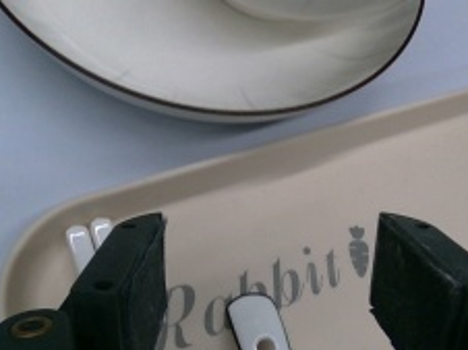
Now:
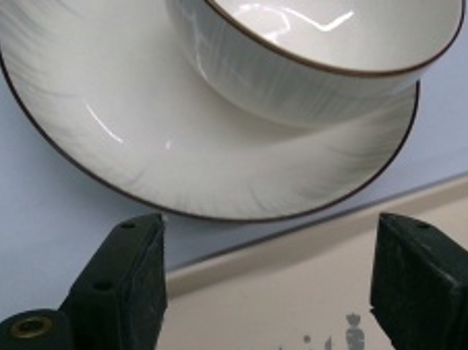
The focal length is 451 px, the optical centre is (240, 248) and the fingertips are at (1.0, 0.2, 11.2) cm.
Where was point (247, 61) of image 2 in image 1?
out of view
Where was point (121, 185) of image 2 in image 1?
[106, 78]
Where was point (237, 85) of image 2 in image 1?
out of view
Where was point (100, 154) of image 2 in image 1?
[82, 50]
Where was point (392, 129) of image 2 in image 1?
[396, 28]
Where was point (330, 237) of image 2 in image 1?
[328, 146]
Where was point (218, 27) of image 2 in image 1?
out of view
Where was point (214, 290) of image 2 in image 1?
[205, 198]
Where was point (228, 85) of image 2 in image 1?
out of view
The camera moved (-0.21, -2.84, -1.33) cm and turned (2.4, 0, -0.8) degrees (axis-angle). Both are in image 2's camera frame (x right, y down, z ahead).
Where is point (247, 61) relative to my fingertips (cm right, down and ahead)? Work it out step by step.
In image 1: out of view, so can't triangulate
Estimated depth ≈ 14.7 cm
Right of the camera = (x - centre x) × depth / focal length = (247 - 240) × 14.7 / 451 = 0.2 cm
Down from the camera = (y - centre y) × depth / focal length = (61 - 248) × 14.7 / 451 = -6.1 cm
From the fingertips = (right, down, depth) - fingertips = (0.2, -6.1, 14.7) - (1.0, 0.2, 11.2) = (-0.8, -6.3, 3.5) cm
Between the fingers? no
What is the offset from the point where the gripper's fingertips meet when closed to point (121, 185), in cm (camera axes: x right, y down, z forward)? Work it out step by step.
In image 1: (106, 78)
Lens distortion: small
With the camera's turn undone = (106, 78) rotated by (-2.4, 0, 0.8) degrees = (110, 97)
Parallax in y = 97 - 185 = -88 px
Pixels from centre = 97 - 248 = -151 px
Depth = (focal length × move down - pixels from centre × move ahead) / parallax = (451 × (-2.84) - (-151) × (-1.33)) / (-88) = (-1280.84 - 200.83) / (-88) = -1481.67 / (-88) = 16.8 cm
Right of the camera = (x - centre x) × depth / focal length = (121 - 240) × 16.8 / 451 = -4.4 cm
Down from the camera = (y - centre y) × depth / focal length = (185 - 248) × 16.8 / 451 = -2.3 cm
From the fingertips = (right, down, depth) - fingertips = (-4.4, -2.3, 16.8) - (1.0, 0.2, 11.2) = (-5.4, -2.5, 5.6) cm
Between the fingers? no
